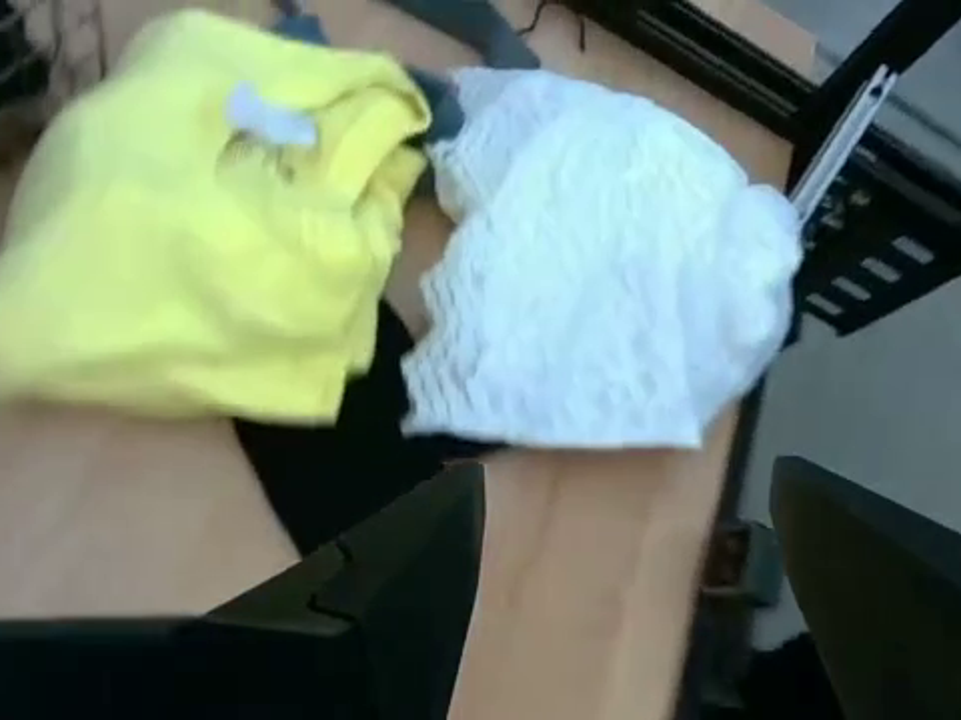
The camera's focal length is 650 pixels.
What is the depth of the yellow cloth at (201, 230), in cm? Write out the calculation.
Real span ≈ 18.8 cm
Edge pixels: (19, 186), (387, 275)
Apparent span = √((387 - 19)² + (275 - 186)²) = 379 px
Distance = focal length · real span / apparent span = 650 · 18.8 / 379 = 32.2 cm
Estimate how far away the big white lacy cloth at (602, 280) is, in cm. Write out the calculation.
Real span ≈ 24.1 cm
Edge pixels: (596, 447), (609, 89)
Apparent span = √((609 - 596)² + (447 - 89)²) = 358 px
Distance = focal length · real span / apparent span = 650 · 24.1 / 358 = 43.8 cm
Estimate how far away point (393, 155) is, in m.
0.405
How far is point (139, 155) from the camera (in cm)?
32.0
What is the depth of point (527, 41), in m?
0.550
